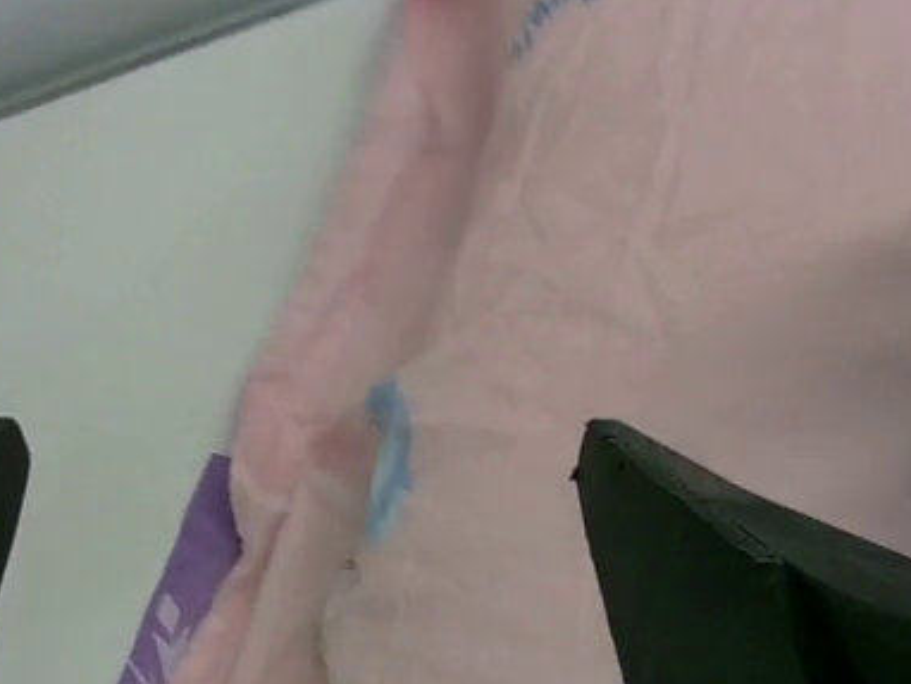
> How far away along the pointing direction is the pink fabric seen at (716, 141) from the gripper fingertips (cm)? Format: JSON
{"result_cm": 32.4}
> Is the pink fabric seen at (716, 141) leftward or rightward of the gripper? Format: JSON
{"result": "right"}
